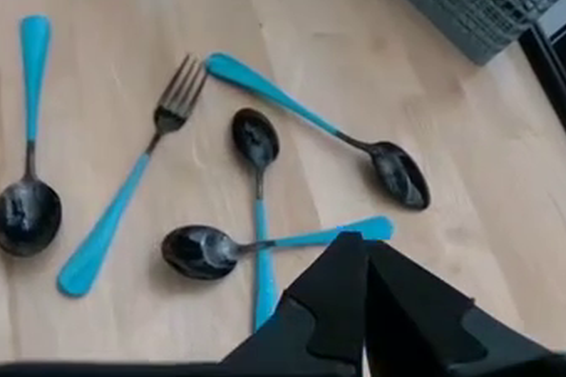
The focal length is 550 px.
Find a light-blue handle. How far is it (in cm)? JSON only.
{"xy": [81, 270], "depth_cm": 29.6}
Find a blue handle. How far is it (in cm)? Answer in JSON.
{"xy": [36, 24], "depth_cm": 35.8}
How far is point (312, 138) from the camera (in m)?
0.408
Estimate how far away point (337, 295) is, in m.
0.075
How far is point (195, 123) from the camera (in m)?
0.372
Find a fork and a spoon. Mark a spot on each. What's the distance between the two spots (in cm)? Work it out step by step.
Fork: at (181, 94), depth: about 37.7 cm
Spoon: at (401, 178), depth: about 40.8 cm
Difference across the image: about 16.8 cm
Depth difference = 40.8 - 37.7 = 3.1 cm
Total distance = sqrt(difference across the image^2 + depth difference^2) = sqrt(16.8^2 + 3.1^2) = 17.1 cm
